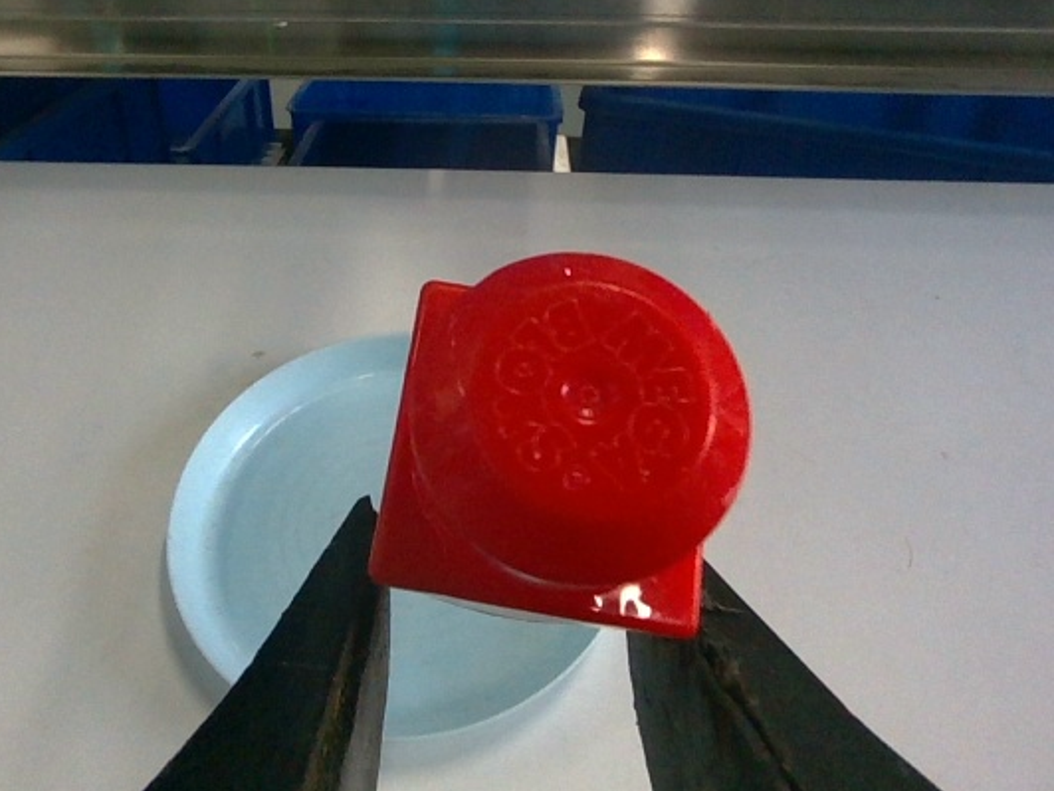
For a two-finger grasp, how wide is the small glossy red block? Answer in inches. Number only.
1.3
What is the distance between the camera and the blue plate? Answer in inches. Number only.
13.7
